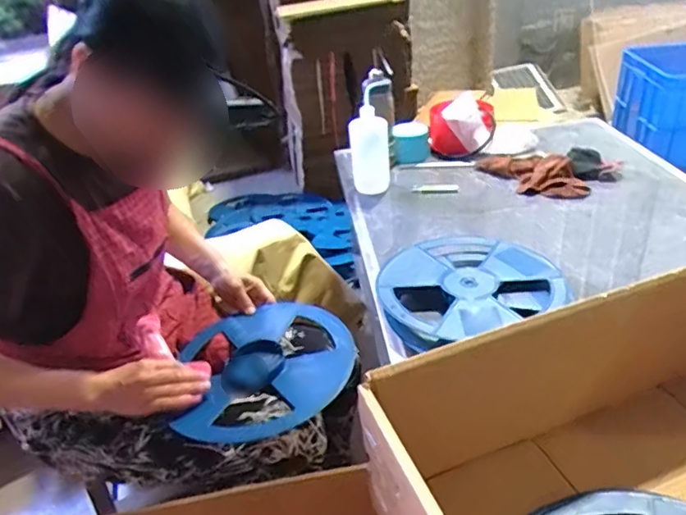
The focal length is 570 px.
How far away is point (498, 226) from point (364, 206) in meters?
0.35

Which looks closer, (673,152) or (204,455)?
(204,455)

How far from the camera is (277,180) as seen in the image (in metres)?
2.47

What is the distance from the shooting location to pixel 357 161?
4.651 ft

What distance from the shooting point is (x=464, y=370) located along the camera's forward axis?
650mm

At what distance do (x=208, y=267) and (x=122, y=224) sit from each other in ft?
0.73

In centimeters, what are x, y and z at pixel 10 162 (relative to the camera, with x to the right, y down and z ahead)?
(-43.7, -12.4, 75.1)

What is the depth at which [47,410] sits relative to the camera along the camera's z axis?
900 millimetres

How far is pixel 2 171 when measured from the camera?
0.73 m

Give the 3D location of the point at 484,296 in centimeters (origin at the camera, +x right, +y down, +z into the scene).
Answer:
(23.9, 6.6, 96.7)

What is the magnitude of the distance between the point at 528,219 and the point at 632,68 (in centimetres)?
162.7

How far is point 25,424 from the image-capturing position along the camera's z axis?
2.998ft

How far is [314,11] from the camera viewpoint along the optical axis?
1895mm

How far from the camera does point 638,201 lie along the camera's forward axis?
1.26 metres

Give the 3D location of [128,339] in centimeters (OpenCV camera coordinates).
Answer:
(-35.7, 13.6, 95.0)

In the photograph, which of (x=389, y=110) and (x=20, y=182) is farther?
(x=389, y=110)

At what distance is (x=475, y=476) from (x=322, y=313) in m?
0.41

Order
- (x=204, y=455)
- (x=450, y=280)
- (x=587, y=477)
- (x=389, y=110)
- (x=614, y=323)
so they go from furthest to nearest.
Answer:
(x=389, y=110), (x=450, y=280), (x=204, y=455), (x=587, y=477), (x=614, y=323)

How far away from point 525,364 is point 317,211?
1590 millimetres

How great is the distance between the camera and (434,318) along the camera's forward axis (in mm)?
974

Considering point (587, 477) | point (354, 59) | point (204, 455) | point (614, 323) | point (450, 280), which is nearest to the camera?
point (614, 323)

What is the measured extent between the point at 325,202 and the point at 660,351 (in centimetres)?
163.0

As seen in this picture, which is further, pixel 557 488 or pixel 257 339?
pixel 257 339
